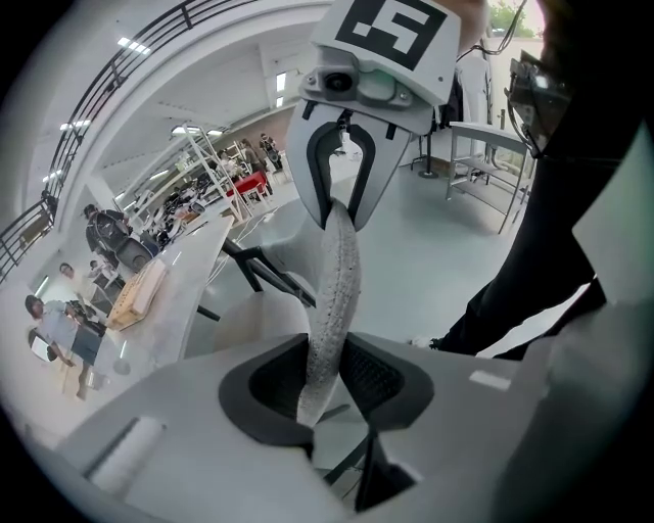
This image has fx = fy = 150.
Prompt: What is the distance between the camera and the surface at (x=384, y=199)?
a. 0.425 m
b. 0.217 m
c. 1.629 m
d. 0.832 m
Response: c

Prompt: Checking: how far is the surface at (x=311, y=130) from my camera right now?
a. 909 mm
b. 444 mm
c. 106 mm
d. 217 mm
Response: c

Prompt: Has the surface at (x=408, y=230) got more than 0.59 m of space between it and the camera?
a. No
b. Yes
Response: b

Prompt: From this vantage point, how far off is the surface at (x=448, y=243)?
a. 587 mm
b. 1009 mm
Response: b

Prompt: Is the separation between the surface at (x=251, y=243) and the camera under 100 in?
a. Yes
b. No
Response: a

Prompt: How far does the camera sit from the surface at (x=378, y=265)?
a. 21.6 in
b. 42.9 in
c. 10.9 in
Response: b

